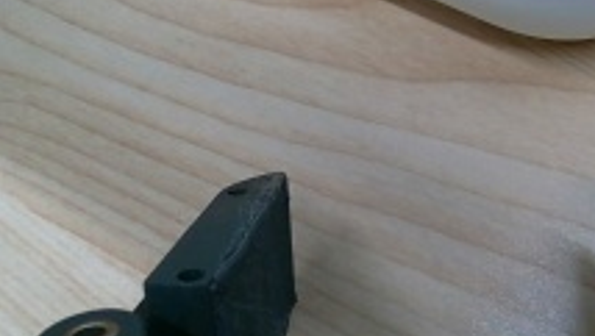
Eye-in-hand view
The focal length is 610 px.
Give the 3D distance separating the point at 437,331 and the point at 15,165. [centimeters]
9.0 centimeters.
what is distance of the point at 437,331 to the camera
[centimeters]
9.9 centimeters.
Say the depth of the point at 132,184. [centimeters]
12.5 centimeters.
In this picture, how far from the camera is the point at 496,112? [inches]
4.8 inches.
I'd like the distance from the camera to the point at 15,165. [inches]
5.2 inches.
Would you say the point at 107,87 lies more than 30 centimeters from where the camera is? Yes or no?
No.
